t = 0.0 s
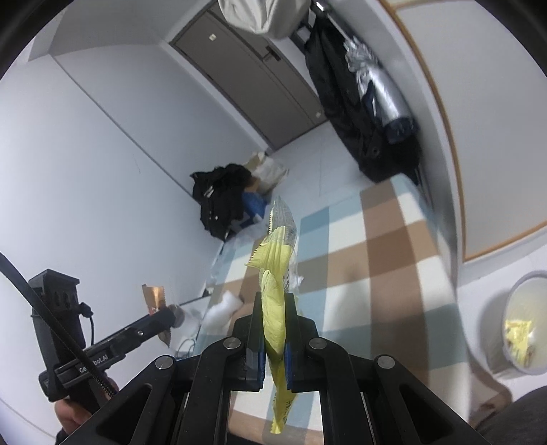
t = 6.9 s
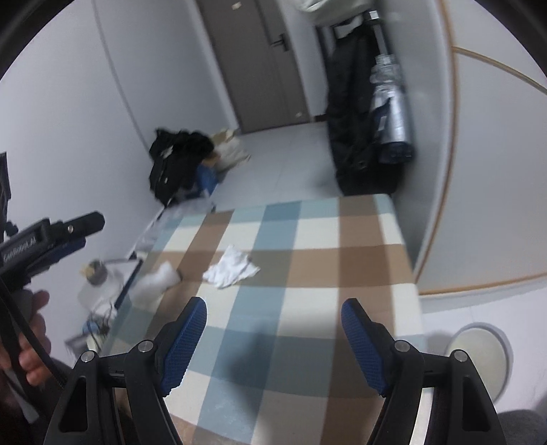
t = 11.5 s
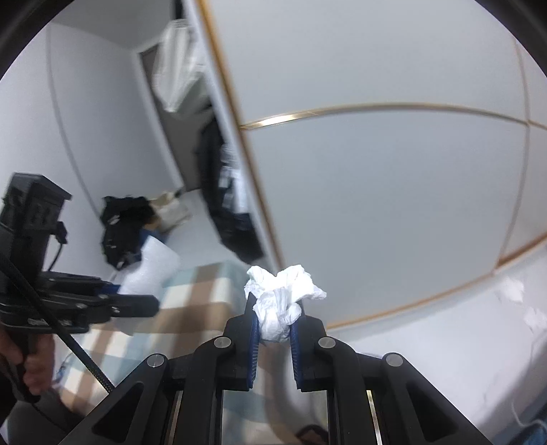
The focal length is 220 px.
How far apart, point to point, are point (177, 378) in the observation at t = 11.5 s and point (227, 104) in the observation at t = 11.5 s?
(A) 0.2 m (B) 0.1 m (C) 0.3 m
C
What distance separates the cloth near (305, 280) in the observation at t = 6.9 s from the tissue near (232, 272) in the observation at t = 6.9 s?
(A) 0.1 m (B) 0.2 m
A
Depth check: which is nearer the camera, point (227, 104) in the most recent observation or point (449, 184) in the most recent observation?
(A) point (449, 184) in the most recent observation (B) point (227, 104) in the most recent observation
B
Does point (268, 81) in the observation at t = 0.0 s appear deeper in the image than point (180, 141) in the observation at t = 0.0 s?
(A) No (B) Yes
B
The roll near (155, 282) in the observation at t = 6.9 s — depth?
0.3 m
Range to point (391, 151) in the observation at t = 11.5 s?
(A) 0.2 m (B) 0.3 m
B
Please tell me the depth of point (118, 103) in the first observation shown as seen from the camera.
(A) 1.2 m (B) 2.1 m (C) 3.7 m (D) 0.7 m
A
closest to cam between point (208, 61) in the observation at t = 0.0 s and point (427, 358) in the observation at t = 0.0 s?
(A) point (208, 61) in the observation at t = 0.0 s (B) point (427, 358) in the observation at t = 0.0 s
B
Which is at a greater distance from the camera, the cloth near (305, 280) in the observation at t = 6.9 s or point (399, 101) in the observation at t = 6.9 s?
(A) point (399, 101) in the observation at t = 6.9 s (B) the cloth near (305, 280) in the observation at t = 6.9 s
A
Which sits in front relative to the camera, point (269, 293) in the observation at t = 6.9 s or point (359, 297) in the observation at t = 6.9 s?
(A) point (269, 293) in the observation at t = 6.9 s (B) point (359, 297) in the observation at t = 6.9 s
B
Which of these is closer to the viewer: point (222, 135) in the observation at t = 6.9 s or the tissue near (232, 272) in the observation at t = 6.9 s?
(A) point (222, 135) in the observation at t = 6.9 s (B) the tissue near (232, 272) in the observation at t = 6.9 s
B
